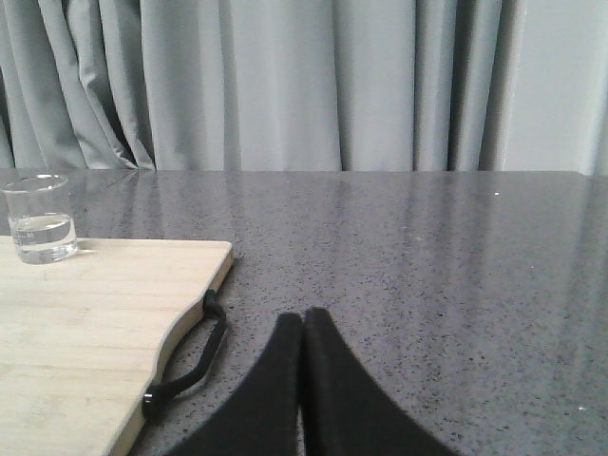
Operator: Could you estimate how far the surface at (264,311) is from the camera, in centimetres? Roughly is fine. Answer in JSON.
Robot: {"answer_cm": 33}
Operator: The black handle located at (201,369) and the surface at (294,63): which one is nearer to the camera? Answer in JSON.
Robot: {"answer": "black handle located at (201,369)"}
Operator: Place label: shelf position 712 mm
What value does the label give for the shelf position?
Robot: 712 mm
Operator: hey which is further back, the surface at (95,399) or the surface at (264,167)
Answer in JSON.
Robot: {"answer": "surface at (264,167)"}
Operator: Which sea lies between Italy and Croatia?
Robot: The Adriatic Sea lies between Italy and Croatia.
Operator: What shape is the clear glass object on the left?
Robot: It is roughly cylindrical, with a round rim.
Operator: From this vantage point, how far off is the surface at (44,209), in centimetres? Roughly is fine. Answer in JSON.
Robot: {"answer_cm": 36}
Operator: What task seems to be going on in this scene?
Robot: Unclear from this photo
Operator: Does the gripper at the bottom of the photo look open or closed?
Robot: The gripper looks closed.
